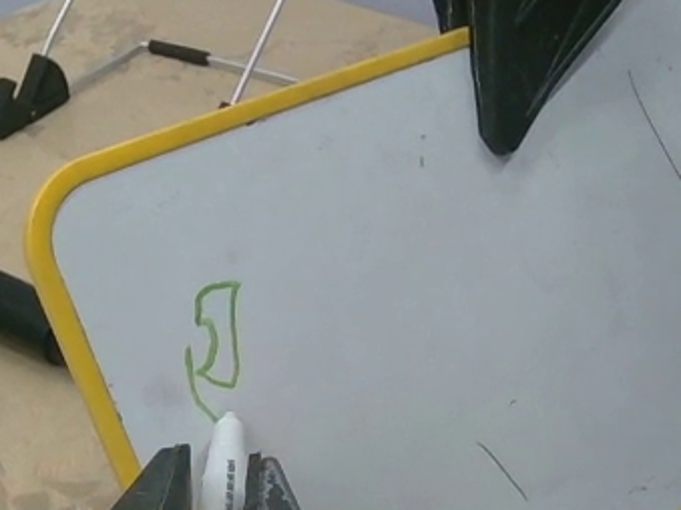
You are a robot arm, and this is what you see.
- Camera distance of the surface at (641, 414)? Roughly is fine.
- 31 cm
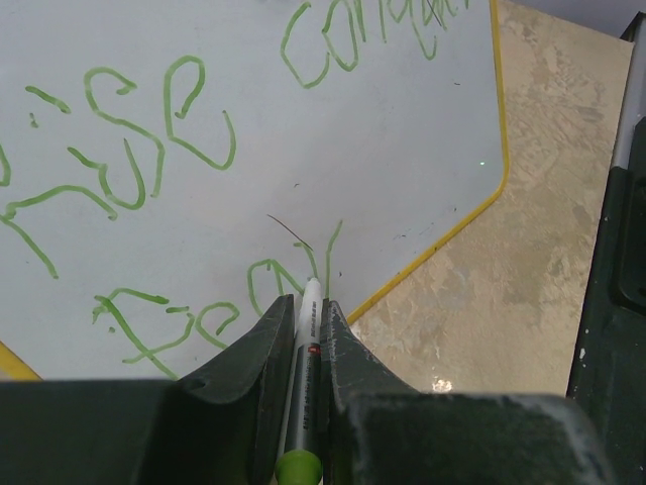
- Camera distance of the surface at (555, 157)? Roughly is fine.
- 32 cm
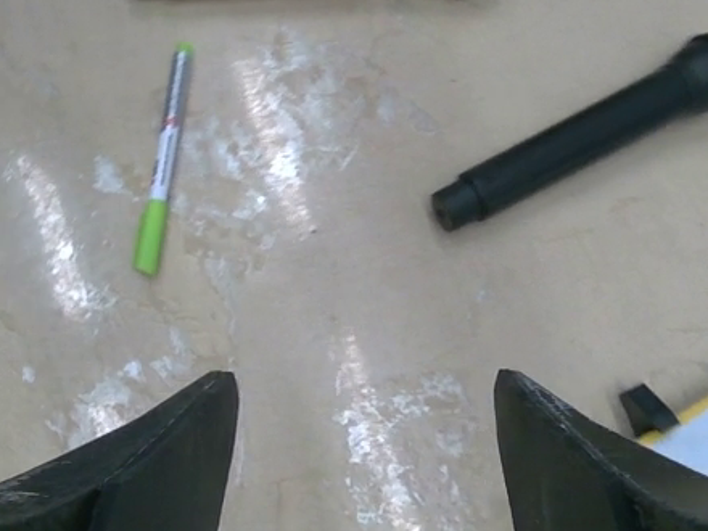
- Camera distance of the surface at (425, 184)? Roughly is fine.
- 39 cm
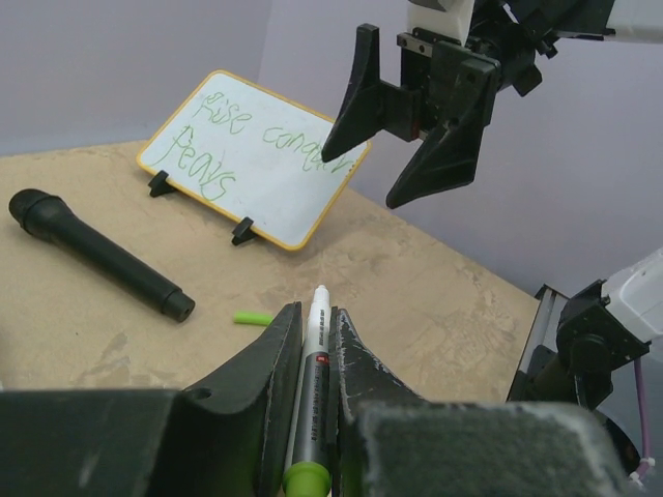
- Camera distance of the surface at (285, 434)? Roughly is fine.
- 9 cm
